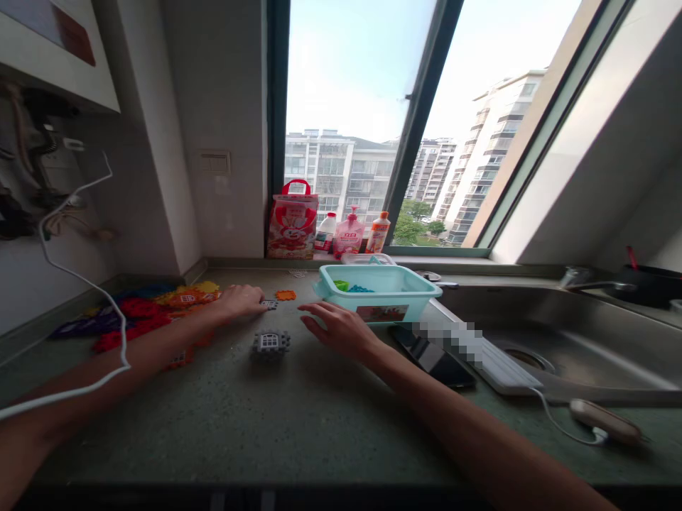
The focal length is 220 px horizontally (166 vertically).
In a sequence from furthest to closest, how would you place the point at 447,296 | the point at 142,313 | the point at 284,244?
the point at 447,296, the point at 284,244, the point at 142,313

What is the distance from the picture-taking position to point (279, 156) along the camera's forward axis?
683 mm

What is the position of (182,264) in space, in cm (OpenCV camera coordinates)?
(-46.2, 3.7, 55.4)

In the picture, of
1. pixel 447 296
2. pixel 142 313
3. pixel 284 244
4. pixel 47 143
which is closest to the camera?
pixel 47 143

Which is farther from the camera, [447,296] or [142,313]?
[447,296]

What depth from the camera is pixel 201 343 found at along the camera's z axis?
37.7cm

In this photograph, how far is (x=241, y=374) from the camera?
33.9 centimetres

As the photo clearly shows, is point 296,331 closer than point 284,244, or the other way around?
point 296,331

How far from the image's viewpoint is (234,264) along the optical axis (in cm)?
72.4

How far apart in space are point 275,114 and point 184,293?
731 mm

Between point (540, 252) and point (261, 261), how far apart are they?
3.301ft

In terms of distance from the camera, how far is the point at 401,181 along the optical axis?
0.828 meters

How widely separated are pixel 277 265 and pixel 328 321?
45.6 cm

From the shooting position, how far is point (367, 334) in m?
0.388

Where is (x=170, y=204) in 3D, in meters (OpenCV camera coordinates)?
(-0.423, -0.171, 0.464)

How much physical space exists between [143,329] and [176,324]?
0.187 m

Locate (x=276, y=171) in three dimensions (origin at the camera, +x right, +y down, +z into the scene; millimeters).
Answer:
(-219, -375, 703)

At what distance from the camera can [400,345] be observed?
18.58 inches

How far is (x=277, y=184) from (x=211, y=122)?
0.386 m

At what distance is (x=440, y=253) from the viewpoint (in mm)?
1040

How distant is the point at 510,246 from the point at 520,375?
0.728 metres

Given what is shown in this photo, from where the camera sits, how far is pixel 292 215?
669mm

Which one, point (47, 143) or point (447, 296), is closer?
point (47, 143)
